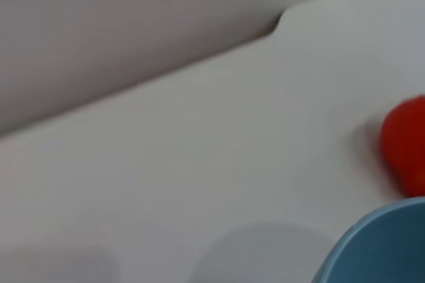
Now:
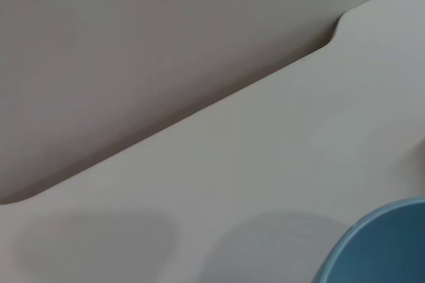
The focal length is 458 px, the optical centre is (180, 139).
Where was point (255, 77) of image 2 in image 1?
[198, 64]
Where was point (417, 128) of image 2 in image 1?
[352, 117]
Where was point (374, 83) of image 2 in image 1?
[313, 75]
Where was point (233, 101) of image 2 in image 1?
[177, 79]
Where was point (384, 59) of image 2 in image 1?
[322, 55]
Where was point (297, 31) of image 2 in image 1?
[241, 21]
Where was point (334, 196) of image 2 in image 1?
[273, 174]
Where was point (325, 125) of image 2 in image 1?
[266, 108]
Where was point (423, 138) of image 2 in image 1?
[357, 127]
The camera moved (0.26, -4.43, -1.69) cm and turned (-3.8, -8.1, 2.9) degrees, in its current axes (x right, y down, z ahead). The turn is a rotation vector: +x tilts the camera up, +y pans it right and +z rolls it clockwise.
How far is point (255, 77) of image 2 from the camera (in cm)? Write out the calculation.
In image 1: (198, 64)
Lens distortion: small
Without the rotation = (198, 64) rotated by (3.8, 8.1, -2.9) degrees = (260, 28)
Parallax in y = 28 - 77 = -49 px
Pixels from centre = 28 - 139 = -111 px
Depth = (focal length * move down - pixels from centre * move ahead) / parallax = (458 * (-4.43) - (-111) * (-1.69)) / (-49) = (-2028.94 - 187.59) / (-49) = -2216.53 / (-49) = 45.2 cm
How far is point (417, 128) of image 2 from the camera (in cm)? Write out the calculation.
In image 1: (352, 117)
Lens distortion: small
Without the rotation = (352, 117) rotated by (3.8, 8.1, -2.9) degrees = (430, 73)
Parallax in y = 73 - 128 = -55 px
Pixels from centre = 73 - 139 = -66 px
Depth = (focal length * move down - pixels from centre * move ahead) / parallax = (458 * (-4.43) - (-66) * (-1.69)) / (-55) = (-2028.94 - 111.54) / (-55) = -2140.48 / (-55) = 38.9 cm
